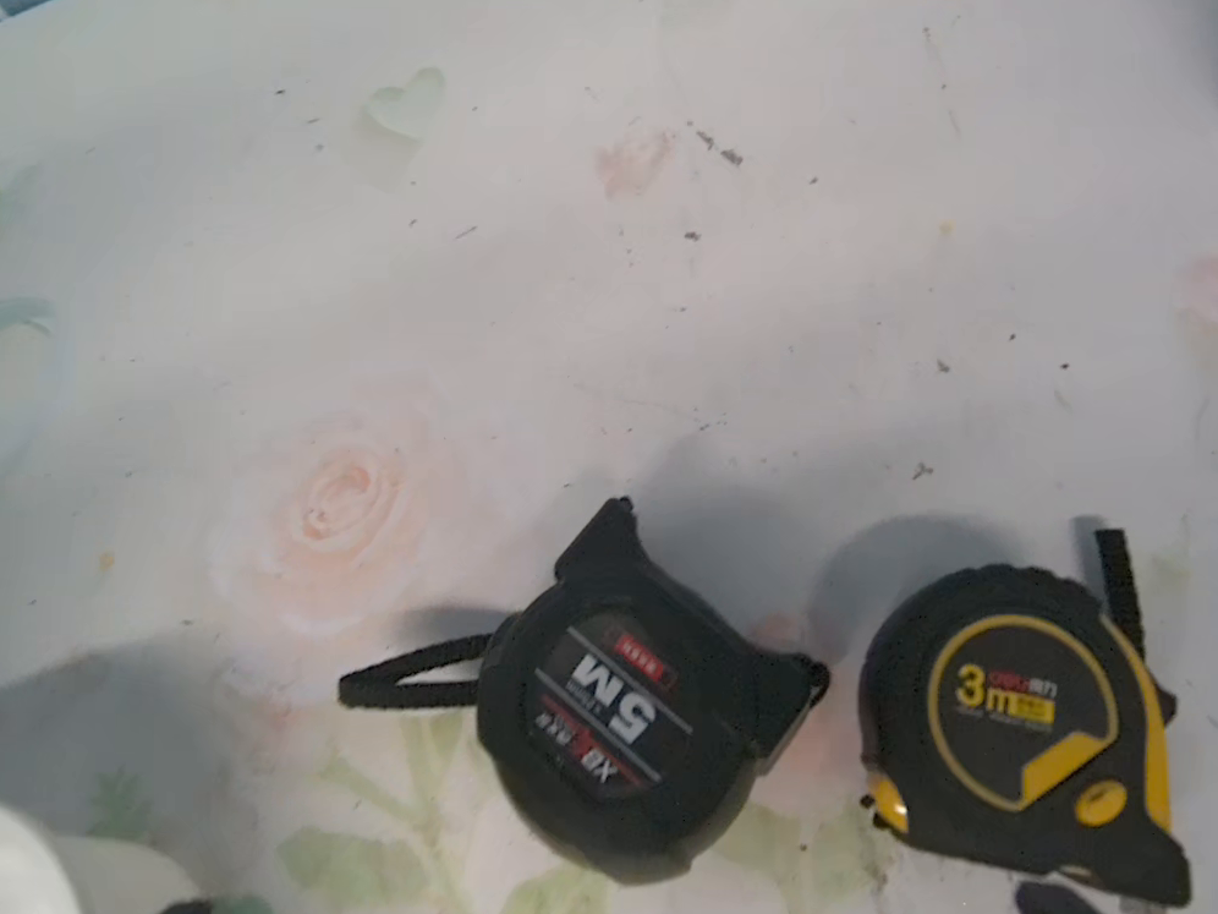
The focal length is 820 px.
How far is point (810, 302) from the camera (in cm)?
26.5
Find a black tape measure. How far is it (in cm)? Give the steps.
Position in the image: (1013, 701)
Endpoints: (871, 744), (1169, 715)
Size in the image = sqrt((1169 - 871)^2 + (744 - 715)^2) = 299 px
Real size: about 6.1 cm
Depth = focal length * real size / size in the image = 820 * 6.1 / 299 = 16.7 cm
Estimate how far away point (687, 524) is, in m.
0.248
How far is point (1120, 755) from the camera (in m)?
0.174
